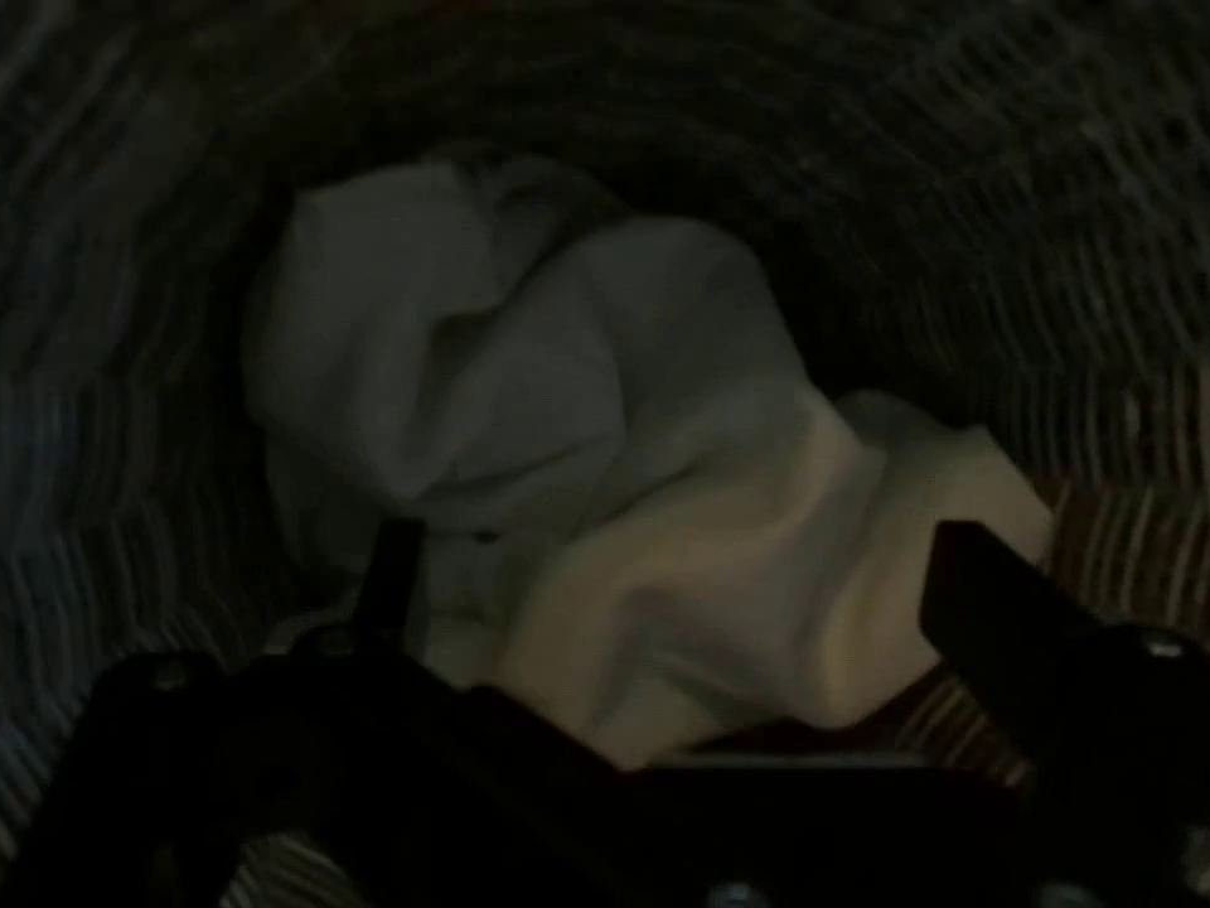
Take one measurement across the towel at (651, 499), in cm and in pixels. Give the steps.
Physical size ≈ 19.1 cm
Opposite edges: (281, 246), (914, 680)
Size in the image = √((914 − 281)² + (680 − 246)²) = 767 px
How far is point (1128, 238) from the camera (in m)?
0.196
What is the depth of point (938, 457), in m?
0.239
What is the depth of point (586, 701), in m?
0.250
